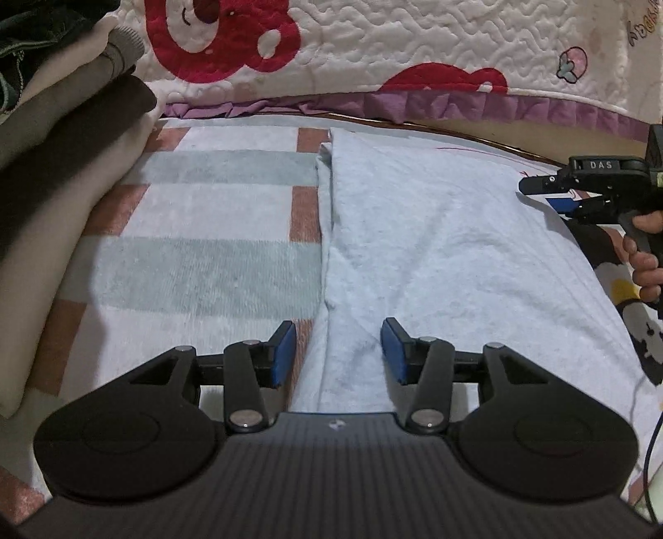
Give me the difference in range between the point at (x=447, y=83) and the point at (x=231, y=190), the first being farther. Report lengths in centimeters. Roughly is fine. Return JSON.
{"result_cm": 11}

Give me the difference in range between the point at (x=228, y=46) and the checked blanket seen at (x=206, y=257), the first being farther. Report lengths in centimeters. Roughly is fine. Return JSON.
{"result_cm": 11}

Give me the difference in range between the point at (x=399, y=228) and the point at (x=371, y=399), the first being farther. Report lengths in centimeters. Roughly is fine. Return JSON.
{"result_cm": 8}

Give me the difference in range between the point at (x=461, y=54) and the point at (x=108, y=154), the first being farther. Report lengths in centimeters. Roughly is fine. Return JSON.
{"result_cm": 12}

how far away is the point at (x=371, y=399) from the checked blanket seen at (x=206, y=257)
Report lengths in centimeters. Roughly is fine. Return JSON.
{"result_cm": 14}

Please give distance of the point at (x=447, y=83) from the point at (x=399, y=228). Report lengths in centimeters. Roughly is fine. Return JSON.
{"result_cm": 28}

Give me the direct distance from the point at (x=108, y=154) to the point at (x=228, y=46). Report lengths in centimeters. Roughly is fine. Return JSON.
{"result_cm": 21}

